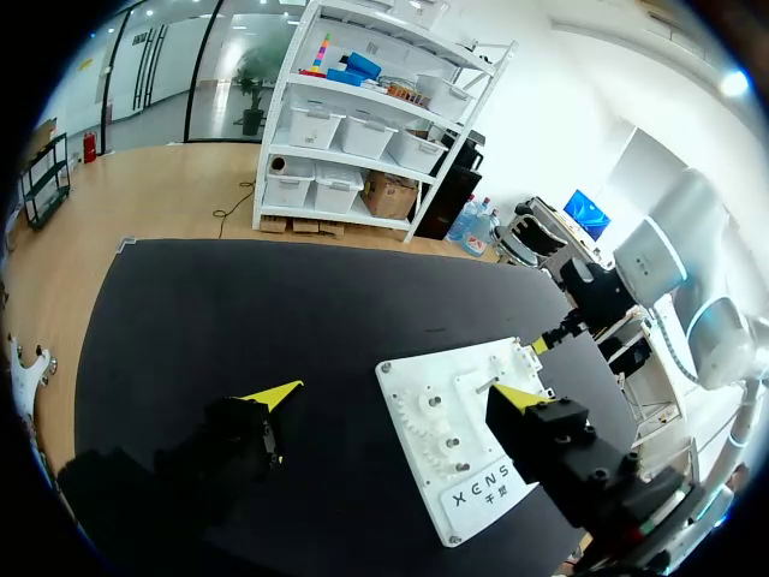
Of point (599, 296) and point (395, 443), point (599, 296) is higher.
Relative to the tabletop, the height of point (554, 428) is 22 cm.
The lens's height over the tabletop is 26 cm.
